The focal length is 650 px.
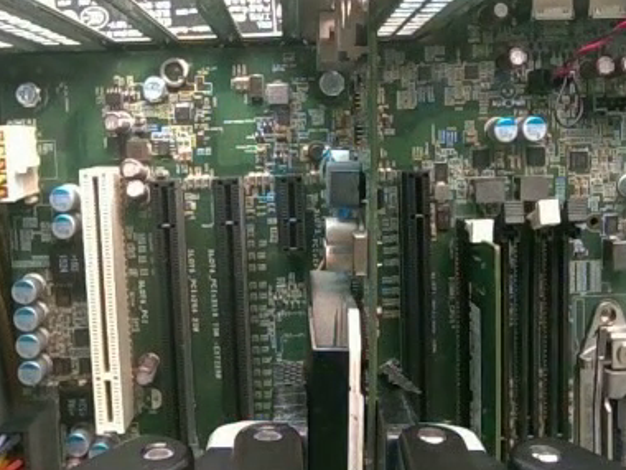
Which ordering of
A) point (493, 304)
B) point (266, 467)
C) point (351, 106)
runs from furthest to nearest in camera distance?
point (351, 106), point (493, 304), point (266, 467)

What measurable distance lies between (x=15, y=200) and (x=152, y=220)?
0.042 metres

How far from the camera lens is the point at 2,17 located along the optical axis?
0.151 metres

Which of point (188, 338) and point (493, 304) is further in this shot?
point (188, 338)

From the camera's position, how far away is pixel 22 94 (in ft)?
0.684

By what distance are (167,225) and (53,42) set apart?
66mm

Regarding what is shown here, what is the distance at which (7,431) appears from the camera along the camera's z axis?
0.205 m

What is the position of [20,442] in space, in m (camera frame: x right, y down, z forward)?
(-0.091, 0.064, 0.204)

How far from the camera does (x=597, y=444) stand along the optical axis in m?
0.228

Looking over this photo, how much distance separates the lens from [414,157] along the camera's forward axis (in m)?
0.217

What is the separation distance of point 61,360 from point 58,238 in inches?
1.63

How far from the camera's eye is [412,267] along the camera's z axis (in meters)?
0.219

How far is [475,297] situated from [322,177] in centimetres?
6.3

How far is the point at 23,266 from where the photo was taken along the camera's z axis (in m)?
0.216

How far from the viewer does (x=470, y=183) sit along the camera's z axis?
218mm

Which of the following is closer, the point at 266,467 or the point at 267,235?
the point at 266,467

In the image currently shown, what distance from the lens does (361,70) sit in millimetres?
212

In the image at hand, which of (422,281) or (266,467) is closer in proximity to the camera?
(266,467)

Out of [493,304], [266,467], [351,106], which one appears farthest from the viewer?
[351,106]

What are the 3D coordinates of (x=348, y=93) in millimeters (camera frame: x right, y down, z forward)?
(12, -47, 213)

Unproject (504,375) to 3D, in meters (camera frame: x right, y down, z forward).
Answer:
(0.065, 0.047, 0.225)

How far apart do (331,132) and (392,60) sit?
3.1 cm

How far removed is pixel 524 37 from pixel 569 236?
0.221ft
